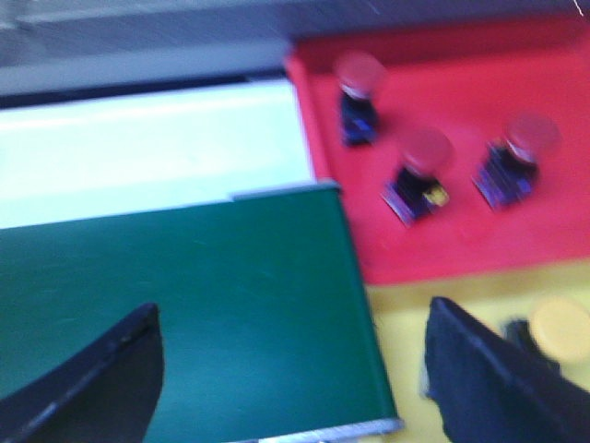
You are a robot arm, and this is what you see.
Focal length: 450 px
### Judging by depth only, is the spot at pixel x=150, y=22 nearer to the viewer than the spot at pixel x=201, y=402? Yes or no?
no

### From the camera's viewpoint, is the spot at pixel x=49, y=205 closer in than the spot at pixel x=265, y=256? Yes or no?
no

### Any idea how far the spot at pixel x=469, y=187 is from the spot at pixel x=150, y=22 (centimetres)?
around 30.4 cm

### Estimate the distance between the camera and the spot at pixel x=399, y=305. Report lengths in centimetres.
around 34.0 cm

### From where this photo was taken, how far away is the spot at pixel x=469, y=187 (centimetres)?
around 39.9 cm

